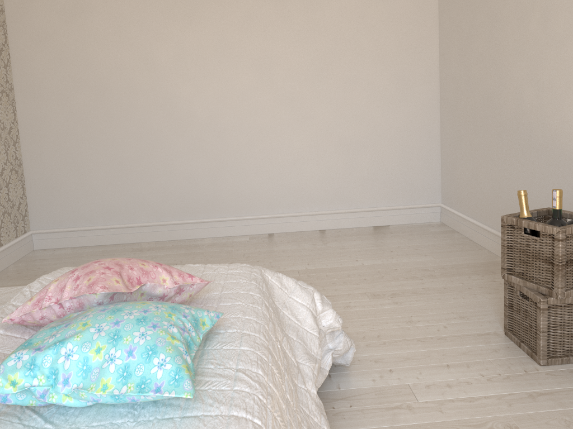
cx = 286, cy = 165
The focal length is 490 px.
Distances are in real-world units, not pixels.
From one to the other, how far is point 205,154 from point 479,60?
2132 millimetres

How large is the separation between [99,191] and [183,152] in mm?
726

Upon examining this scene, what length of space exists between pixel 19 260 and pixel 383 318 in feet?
9.07

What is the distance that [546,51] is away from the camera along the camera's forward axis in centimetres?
255

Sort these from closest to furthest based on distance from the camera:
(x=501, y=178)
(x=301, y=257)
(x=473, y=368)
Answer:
(x=473, y=368), (x=501, y=178), (x=301, y=257)

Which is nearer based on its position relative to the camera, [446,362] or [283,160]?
[446,362]

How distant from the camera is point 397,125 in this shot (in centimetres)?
403

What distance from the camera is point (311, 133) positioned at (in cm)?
398

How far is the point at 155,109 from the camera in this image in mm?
3874

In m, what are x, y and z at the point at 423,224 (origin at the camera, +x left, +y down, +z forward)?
(-1.13, 0.49, 4.06)

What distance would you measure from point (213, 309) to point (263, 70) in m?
2.83

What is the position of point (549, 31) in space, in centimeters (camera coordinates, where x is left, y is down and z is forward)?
(-134, -68, 252)

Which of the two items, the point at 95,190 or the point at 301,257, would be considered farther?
the point at 95,190

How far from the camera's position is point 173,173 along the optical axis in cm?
394

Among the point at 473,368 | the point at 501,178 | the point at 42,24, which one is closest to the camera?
the point at 473,368

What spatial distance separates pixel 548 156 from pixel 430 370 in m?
1.37

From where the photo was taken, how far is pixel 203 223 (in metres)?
3.99

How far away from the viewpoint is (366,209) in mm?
4071

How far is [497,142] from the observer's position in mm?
3124

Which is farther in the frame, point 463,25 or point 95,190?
point 95,190

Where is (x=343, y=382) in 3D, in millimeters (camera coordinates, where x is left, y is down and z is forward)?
(-212, 809, 1828)

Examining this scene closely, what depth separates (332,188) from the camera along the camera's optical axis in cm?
405

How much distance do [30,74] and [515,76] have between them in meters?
3.42
